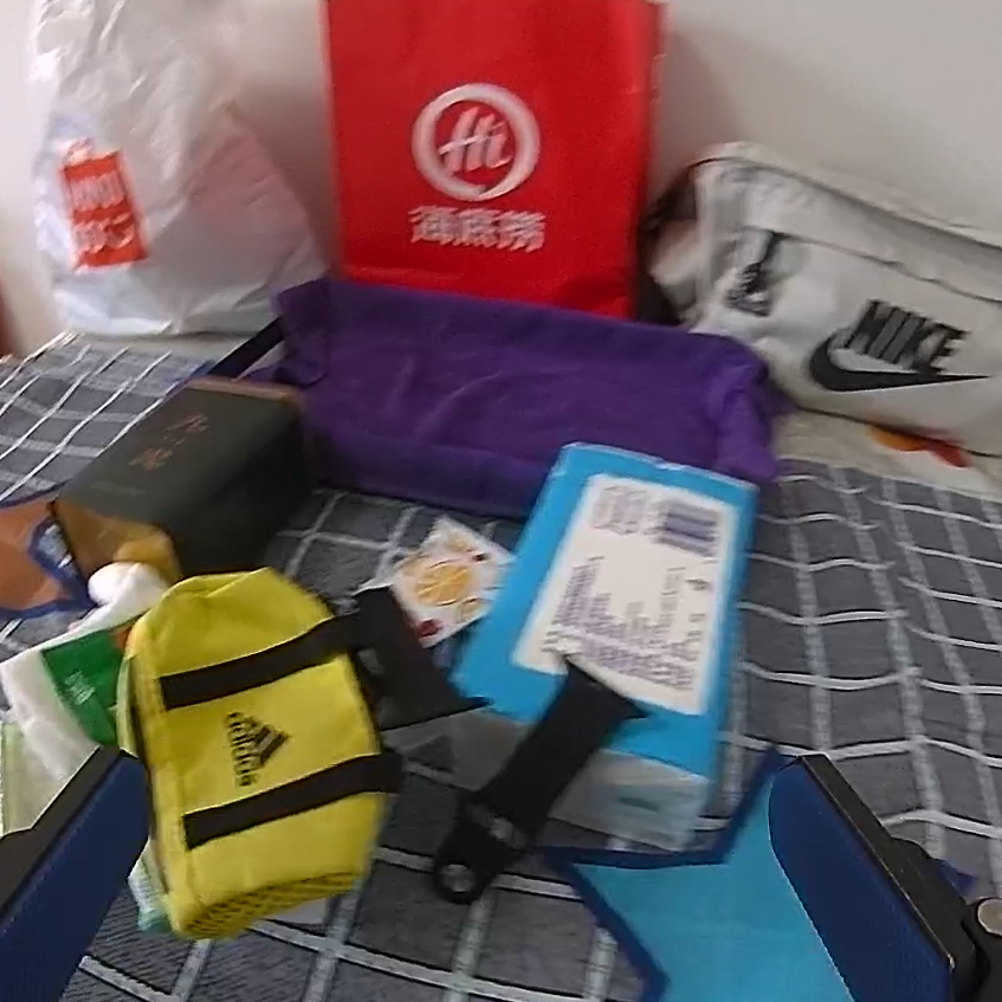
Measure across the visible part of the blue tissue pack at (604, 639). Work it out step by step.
True span ~ 8.6 cm
Edges: (490, 611), (730, 671)
Span in the image = sqrt((730 - 490)**2 + (671 - 611)**2) = 247 px
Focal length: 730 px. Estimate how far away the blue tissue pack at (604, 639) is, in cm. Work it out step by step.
Distance from the camera = focal length * true span / span in the image = 730 * 8.6 / 247 = 25.4 cm
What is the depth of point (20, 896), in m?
0.067
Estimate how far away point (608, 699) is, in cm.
20.9
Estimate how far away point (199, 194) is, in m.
0.456
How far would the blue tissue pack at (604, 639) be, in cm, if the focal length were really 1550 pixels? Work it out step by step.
Distance from the camera = focal length * true span / span in the image = 1550 * 8.6 / 247 = 54.0 cm
